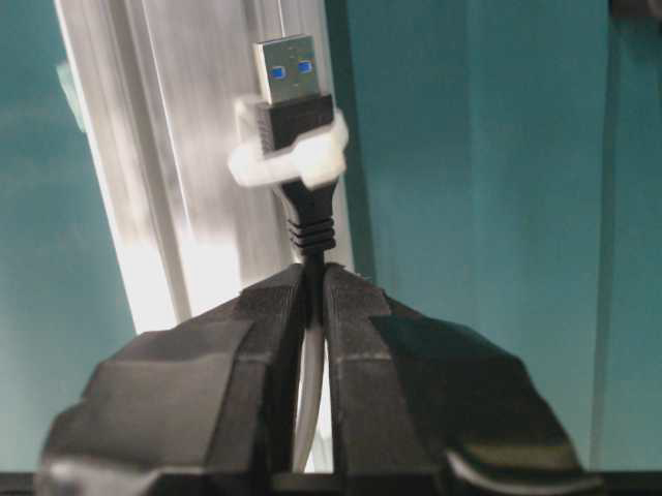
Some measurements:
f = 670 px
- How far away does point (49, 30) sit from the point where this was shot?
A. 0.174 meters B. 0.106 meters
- A.
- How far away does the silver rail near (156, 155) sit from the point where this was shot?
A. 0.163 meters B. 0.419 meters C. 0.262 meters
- A.
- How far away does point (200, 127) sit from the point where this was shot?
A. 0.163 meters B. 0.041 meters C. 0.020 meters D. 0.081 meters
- A.
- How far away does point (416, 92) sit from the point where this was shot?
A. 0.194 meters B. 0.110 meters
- A.
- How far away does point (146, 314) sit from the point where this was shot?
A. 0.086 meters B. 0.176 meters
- B.
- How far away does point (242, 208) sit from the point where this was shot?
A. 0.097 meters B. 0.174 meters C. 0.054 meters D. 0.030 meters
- B.
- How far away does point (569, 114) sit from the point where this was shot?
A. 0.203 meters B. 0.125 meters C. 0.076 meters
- A.
